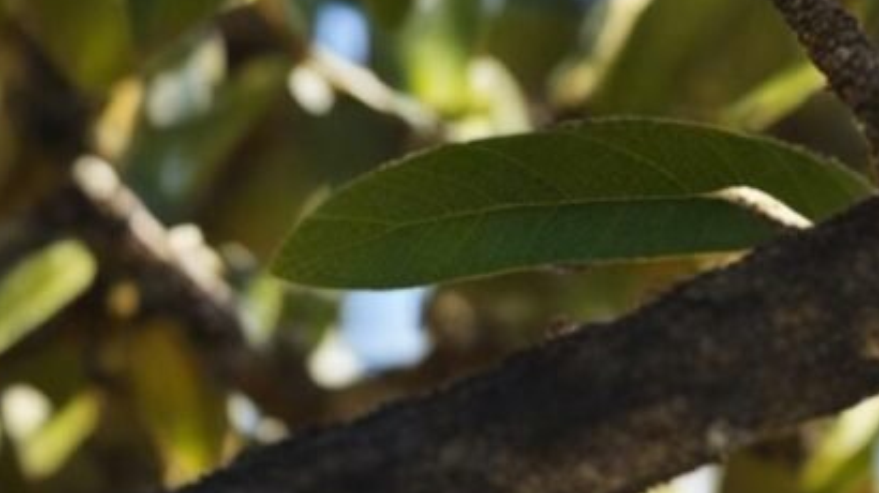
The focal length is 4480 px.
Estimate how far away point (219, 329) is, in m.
0.80
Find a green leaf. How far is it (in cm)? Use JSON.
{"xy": [556, 204], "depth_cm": 59.3}
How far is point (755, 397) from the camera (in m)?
0.61
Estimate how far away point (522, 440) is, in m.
0.64
